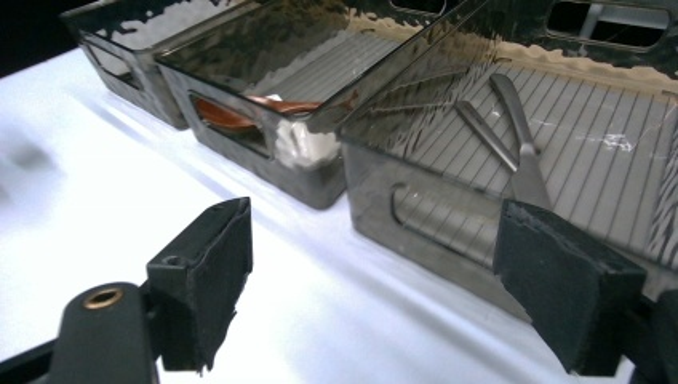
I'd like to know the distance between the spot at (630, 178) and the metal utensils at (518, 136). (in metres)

0.073

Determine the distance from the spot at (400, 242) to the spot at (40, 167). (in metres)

0.321

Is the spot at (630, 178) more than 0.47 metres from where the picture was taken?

No

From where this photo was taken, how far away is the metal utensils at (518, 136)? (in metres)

0.261

